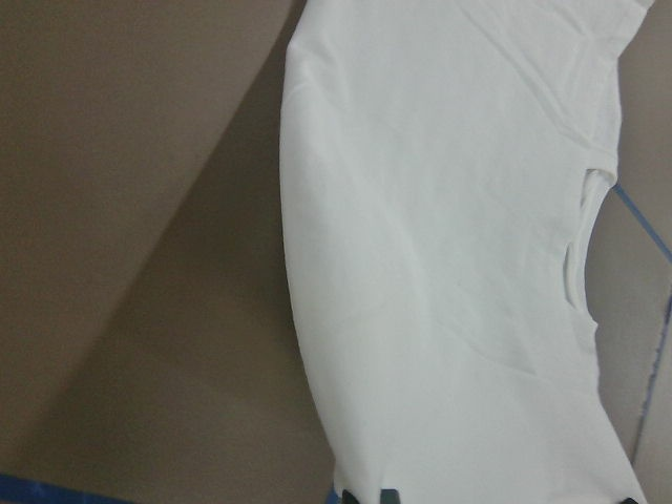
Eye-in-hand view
estimated depth of point column 281, row 17 = 10 inches.
depth reading for point column 265, row 443 = 10 inches.
distance between point column 281, row 17 and point column 552, row 181 = 10 inches.
point column 265, row 402 depth value = 10 inches.
extra depth of point column 566, row 228 over point column 448, row 77 = 3 inches.
point column 502, row 117 depth (from camera) = 14 inches.
point column 552, row 181 camera distance = 15 inches.
